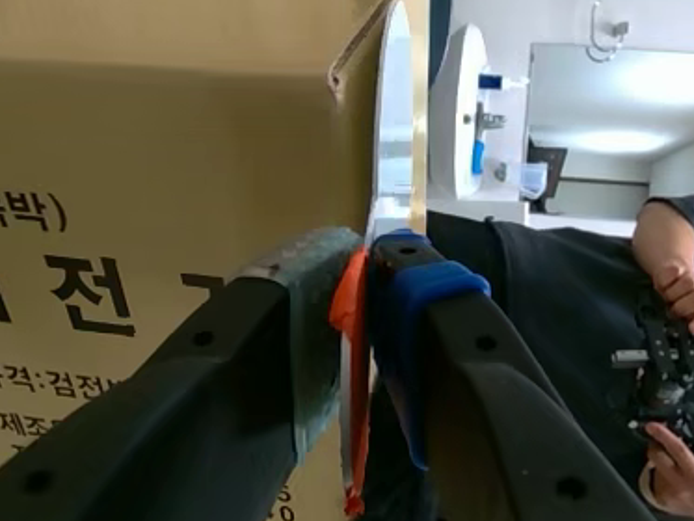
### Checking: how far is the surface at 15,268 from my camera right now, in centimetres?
15.0

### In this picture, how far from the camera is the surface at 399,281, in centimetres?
10.4

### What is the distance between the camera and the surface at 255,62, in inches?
4.6

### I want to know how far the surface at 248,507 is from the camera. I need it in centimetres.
9.6

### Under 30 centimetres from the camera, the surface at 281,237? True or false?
True.

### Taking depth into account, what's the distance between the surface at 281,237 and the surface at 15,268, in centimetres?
5.7

